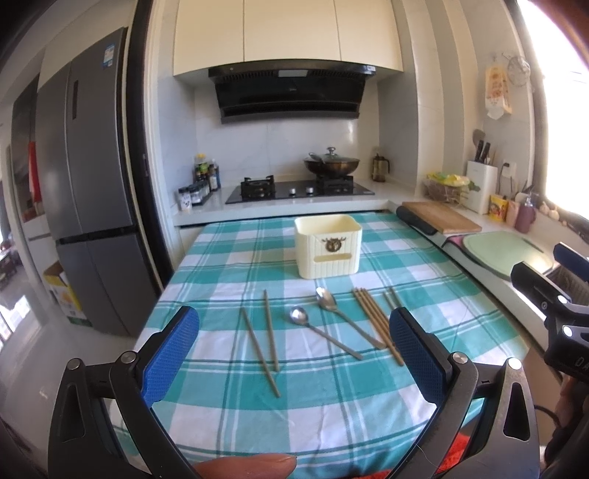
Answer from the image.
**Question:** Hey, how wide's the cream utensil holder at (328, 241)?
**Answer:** Looks like 16 centimeters.

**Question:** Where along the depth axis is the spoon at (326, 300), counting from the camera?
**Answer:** About 47 centimeters.

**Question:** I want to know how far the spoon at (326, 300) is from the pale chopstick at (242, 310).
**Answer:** About 18 centimeters.

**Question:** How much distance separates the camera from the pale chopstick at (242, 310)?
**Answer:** Estimated at 48 centimeters.

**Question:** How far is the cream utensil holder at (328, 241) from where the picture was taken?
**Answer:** 53 centimeters or so.

